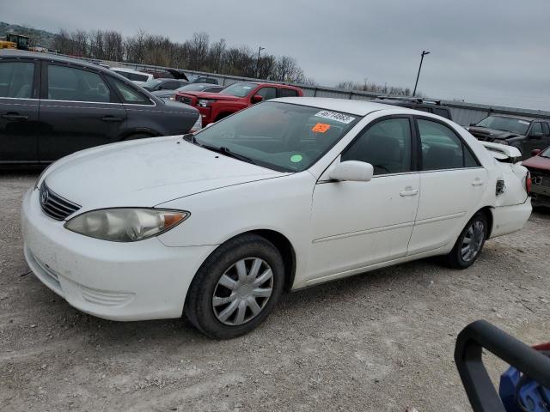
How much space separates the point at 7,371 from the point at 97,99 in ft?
14.4

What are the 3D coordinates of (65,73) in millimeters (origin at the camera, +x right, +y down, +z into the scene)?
(-2654, -1684, 5996)

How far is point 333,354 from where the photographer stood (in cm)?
307

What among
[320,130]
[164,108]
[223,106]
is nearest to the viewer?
[320,130]

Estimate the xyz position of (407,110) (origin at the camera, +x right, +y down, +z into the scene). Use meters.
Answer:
(1.17, -0.85, 4.18)

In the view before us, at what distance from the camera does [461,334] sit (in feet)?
4.85

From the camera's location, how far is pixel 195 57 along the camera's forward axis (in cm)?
7194

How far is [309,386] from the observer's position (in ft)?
8.93

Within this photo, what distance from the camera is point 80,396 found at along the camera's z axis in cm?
241

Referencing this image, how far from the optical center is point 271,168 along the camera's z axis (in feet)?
10.7

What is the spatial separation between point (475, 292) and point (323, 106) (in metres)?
2.25

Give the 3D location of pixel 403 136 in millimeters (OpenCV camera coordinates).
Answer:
(1079, -581, 3973)

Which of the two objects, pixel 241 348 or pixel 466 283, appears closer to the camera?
pixel 241 348

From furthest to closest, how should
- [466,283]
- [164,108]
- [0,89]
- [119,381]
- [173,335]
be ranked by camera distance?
[164,108]
[0,89]
[466,283]
[173,335]
[119,381]

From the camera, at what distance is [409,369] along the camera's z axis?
10.00 ft

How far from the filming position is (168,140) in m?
4.04

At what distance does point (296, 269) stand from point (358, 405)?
96 centimetres

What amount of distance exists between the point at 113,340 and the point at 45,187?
1.09 meters

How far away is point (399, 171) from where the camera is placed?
382 cm

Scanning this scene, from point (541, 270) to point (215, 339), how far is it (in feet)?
13.4

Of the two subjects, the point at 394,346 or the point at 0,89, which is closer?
the point at 394,346

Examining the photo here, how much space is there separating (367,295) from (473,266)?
70.1 inches
